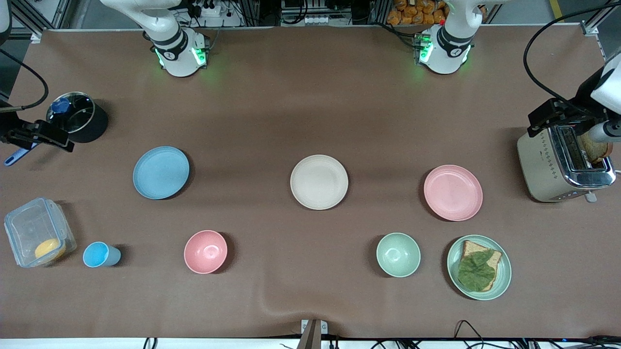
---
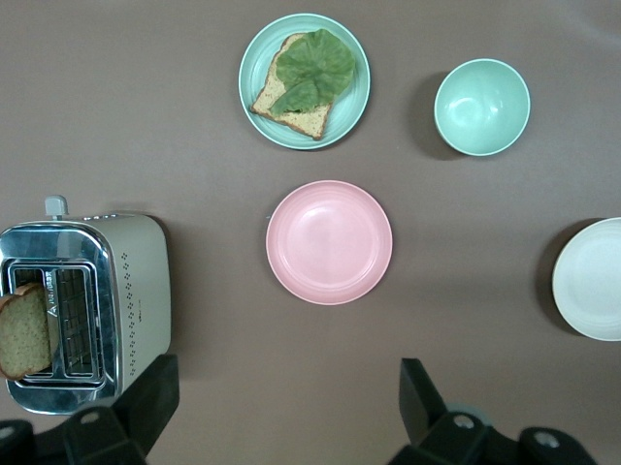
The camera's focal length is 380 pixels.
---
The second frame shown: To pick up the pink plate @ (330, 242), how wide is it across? Maybe 20.2 centimetres.
